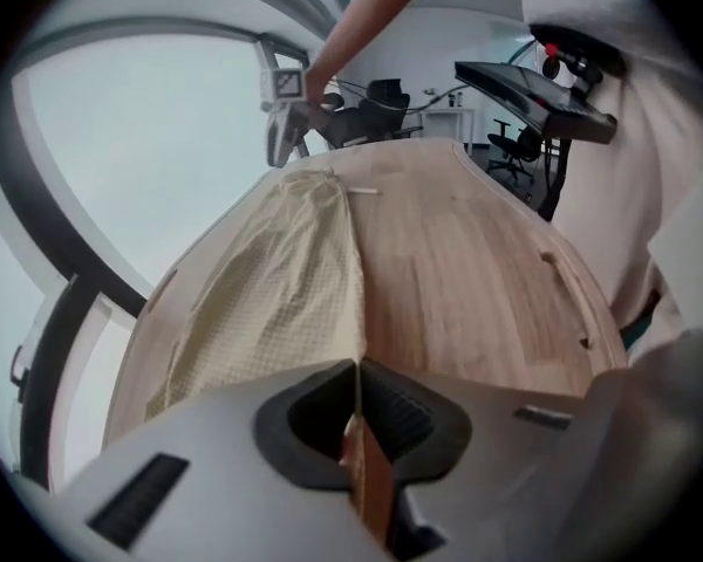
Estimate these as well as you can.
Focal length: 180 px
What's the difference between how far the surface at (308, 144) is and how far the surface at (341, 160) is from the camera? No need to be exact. about 1.04 metres
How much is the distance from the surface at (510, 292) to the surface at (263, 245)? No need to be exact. about 0.33 metres
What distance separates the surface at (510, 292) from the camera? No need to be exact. about 0.13 metres
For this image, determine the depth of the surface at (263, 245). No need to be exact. about 0.26 metres
